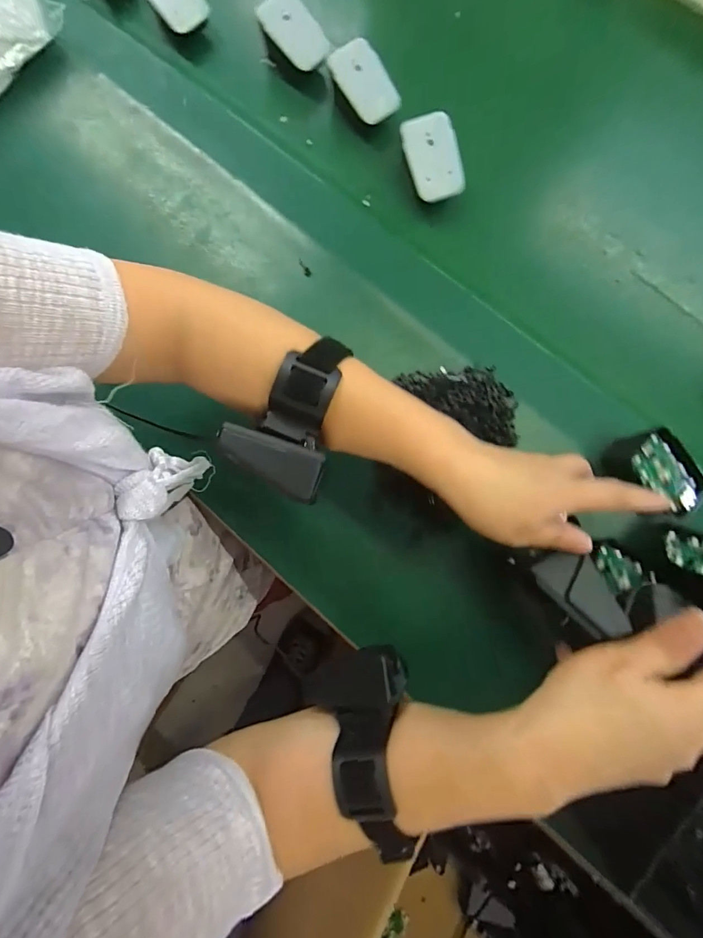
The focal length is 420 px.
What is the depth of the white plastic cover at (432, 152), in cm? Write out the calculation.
Opposite edges: (421, 115), (445, 200)
True size ≈ 7.9 cm
Size in the image = sqrt((445 - 421)^2 + (200 - 115)^2) = 88 px
Distance from the camera = focal length * true size / size in the image = 420 * 7.9 / 88 = 37.7 cm
